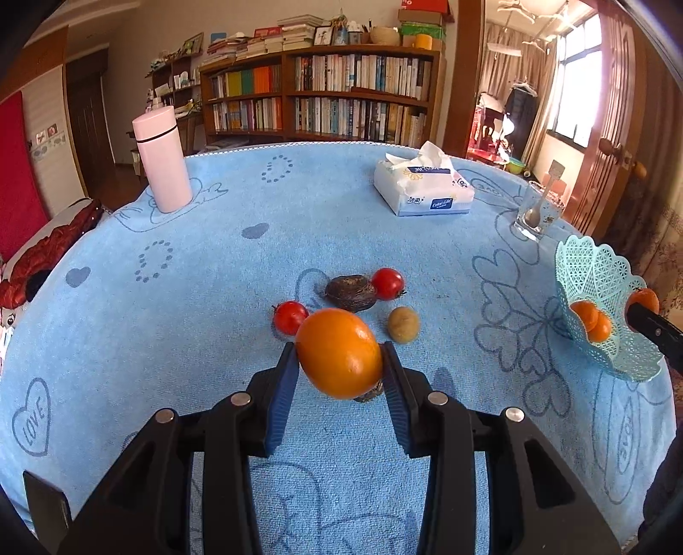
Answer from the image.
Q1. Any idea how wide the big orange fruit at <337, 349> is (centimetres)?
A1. 3.3 centimetres.

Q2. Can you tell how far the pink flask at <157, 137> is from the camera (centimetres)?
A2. 24.5 centimetres.

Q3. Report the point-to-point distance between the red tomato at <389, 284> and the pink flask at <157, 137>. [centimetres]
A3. 34.1 centimetres.

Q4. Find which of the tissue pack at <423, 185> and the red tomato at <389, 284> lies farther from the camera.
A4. The tissue pack.

